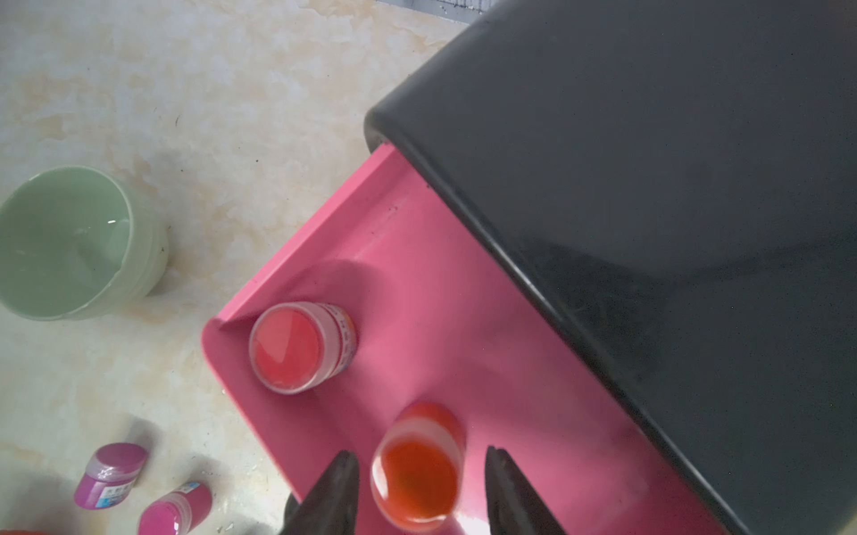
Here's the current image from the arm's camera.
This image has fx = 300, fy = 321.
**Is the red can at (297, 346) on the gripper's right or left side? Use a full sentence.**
The side of the gripper that the red can at (297, 346) is on is the left.

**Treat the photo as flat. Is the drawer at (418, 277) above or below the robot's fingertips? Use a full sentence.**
The drawer at (418, 277) appears above the robot's fingertips in the photo.

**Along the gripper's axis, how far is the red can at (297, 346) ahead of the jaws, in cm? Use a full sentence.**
Counting only the direction the gripper points, the red can at (297, 346) is ahead of the jaw tips by 2.9 centimeters.

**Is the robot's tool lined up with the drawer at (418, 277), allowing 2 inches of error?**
yes

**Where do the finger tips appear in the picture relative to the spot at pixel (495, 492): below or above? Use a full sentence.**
The finger tips appear above the spot at pixel (495, 492) in the picture.

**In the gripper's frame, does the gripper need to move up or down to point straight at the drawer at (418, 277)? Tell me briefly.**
It's up.

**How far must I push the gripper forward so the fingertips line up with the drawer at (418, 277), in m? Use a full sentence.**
The approach-axis offset between the TCP and the drawer at (418, 277) is 0.071 meters.

